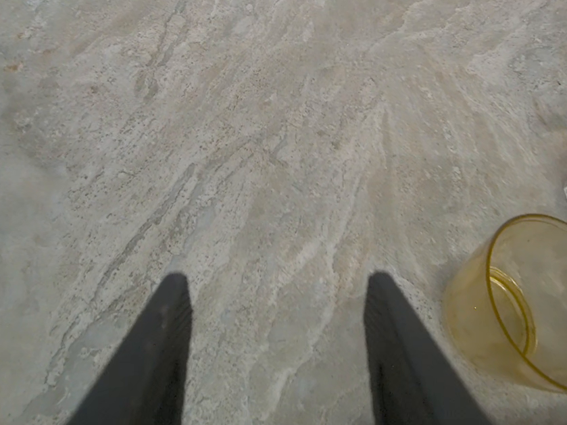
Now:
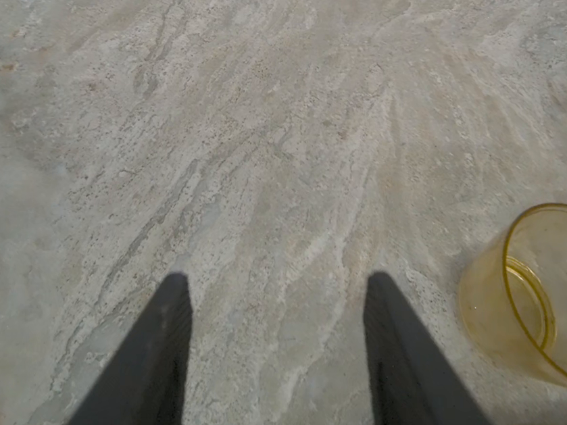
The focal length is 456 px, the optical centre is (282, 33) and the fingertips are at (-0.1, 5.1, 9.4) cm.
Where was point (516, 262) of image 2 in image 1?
[499, 273]
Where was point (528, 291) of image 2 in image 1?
[511, 300]
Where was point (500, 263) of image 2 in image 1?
[483, 271]
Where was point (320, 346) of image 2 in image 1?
[309, 348]
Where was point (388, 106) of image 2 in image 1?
[380, 119]
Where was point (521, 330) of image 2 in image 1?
[504, 335]
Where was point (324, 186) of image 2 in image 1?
[316, 193]
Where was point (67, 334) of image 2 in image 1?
[63, 329]
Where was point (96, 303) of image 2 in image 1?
[92, 299]
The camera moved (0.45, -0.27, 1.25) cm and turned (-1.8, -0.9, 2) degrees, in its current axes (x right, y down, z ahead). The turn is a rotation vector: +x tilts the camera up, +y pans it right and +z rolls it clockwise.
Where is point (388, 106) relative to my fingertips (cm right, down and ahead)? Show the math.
Same point in image 1: (380, 119)
Lens distortion: small
With the camera's turn undone = (380, 119) rotated by (1.8, 0.9, -2) degrees = (390, 101)
Shift in y = 101 - 106 = -5 px, too small to triangulate
Depth by eye ~ 34.5 cm
Right of the camera ~ 8.0 cm
Down from the camera ~ 5.2 cm
From the fingertips = (right, down, depth) - fingertips = (8.0, 5.2, 34.5) - (-0.1, 5.1, 9.4) = (8.1, 0.1, 25.1) cm
Between the fingers? no
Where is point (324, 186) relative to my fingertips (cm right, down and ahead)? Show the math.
Same point in image 1: (316, 193)
Lens distortion: small
With the camera's turn undone = (316, 193) rotated by (1.8, 0.9, -2) degrees = (328, 176)
Shift in y = 176 - 186 = -10 px
Pixels from centre = 176 - 33 = 143 px
Depth = (focal length * move down - pixels from centre * move ahead) / shift = (456 * (-0.27) - 143 * 1.25) / (-10) = (-123.12 - 178.75) / (-10) = -301.87 / (-10) = 30.2 cm
Right of the camera ~ 2.7 cm
Down from the camera ~ 9.5 cm
From the fingertips = (right, down, depth) - fingertips = (2.7, 9.5, 30.2) - (-0.1, 5.1, 9.4) = (2.8, 4.4, 20.8) cm
Between the fingers? no
